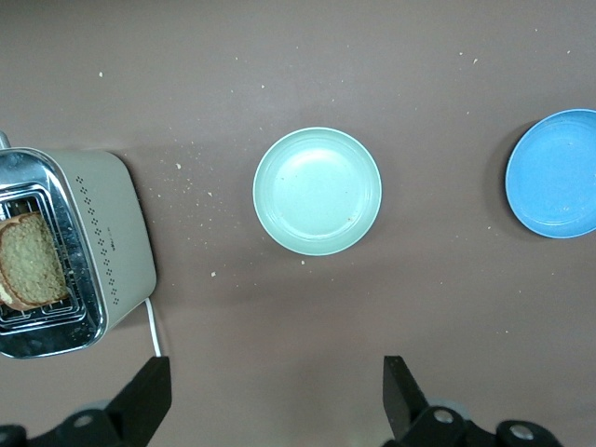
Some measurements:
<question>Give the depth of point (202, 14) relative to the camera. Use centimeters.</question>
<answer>The camera is 52.8 centimeters from point (202, 14).</answer>
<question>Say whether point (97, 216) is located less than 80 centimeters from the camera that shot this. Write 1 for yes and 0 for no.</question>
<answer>1</answer>
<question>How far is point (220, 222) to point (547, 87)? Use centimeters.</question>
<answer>Just about 54.8 centimeters.</answer>
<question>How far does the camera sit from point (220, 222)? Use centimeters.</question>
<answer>Close to 58.6 centimeters.</answer>
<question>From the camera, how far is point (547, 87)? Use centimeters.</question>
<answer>54.6 centimeters or so.</answer>
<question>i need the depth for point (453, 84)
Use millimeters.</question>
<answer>The depth is 546 millimeters.</answer>
